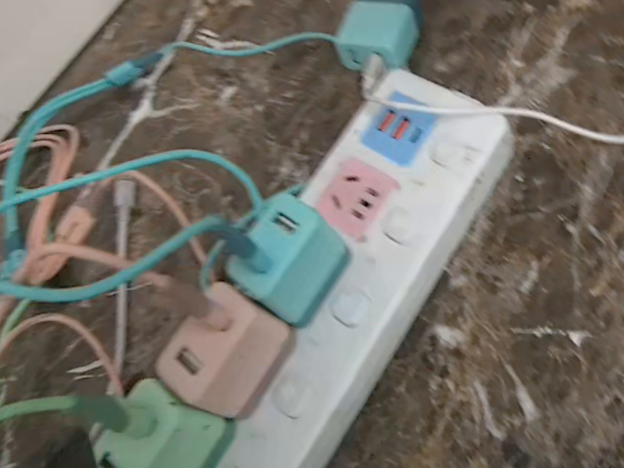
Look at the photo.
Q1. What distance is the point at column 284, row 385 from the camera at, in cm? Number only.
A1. 28.8

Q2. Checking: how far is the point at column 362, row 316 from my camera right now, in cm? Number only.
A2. 28.7

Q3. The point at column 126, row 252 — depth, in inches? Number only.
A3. 15.8

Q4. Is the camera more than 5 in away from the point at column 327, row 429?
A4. Yes

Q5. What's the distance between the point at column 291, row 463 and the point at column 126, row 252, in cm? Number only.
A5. 17.9

